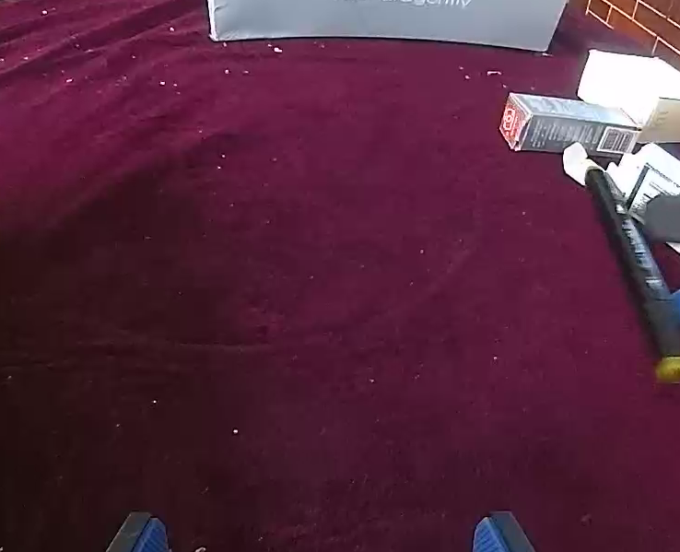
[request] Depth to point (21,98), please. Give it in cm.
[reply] approx. 33.0 centimeters
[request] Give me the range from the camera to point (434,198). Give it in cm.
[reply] approx. 27.4 centimeters
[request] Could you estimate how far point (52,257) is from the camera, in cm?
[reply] approx. 22.2 centimeters
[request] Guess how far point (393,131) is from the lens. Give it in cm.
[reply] approx. 31.9 centimeters
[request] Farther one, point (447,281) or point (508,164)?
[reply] point (508,164)
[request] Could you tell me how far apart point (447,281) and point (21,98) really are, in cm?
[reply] approx. 30.5 centimeters
